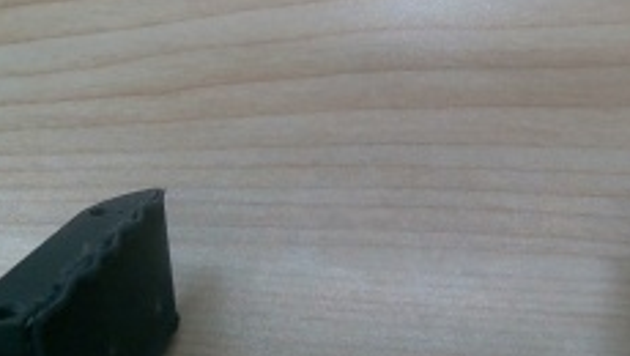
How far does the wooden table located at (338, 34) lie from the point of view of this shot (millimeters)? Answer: I'd estimate 130 mm.
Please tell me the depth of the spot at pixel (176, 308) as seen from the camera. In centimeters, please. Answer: Looks like 10.3 cm.
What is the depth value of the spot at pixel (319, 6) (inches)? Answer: It's 5.3 in away.
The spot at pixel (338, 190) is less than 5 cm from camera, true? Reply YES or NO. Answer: NO
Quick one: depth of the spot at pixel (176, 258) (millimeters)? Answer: 108 mm, roughly.
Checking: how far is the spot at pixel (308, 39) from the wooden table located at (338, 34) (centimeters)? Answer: The distance is about 0.7 cm.
